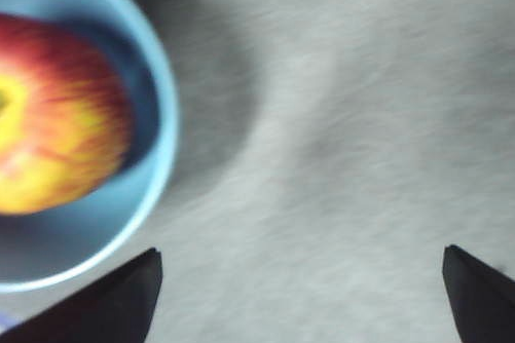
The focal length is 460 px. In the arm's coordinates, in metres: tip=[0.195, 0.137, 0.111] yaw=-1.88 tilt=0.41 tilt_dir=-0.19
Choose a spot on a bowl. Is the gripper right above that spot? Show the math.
Bowl: at (38, 250)
Spot straight below the gripper: (313, 221)
Error right in the image ~ -0.104 m
Error up in the image ~ -0.008 m
Image right, in the arm's axes = (cos(yaw), sin(yaw)) = (cos(-1.88), sin(-1.88)) = (-0.304, -0.953)
Image up, in the arm's axes = (-sin(yaw), cos(yaw)) = (0.953, -0.304)
Move = error right * image right + error up * image up = -0.104 * (-0.304, -0.953) + (-0.008) * (0.953, -0.304) = (0.024, 0.102) m
Target = tip + move = (0.195, 0.137) + (0.024, 0.102) = (0.219, 0.239) m
Distance to move = sqrt(0.024**2 + 0.102**2) = 0.105 m
Lined up (within 0.02 m)? 0.105 >= 0.02, so no
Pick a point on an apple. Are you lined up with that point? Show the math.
Apple: at (51, 113)
Spot straight below the gripper: (313, 221)
Error right in the image ~ -0.083 m
Error up in the image ~ 0.042 m
Image right, in the arm's axes = (cos(yaw), sin(yaw)) = (cos(-1.88), sin(-1.88)) = (-0.304, -0.953)
Image up, in the arm's axes = (-sin(yaw), cos(yaw)) = (0.953, -0.304)
Move = error right * image right + error up * image up = -0.083 * (-0.304, -0.953) + 0.042 * (0.953, -0.304) = (0.065, 0.066) m
Target = tip + move = (0.195, 0.137) + (0.065, 0.066) = (0.260, 0.203) m
Distance to move = sqrt(0.065**2 + 0.066**2) = 0.093 m
Lined up (within 0.02 m)? 0.093 >= 0.02, so no
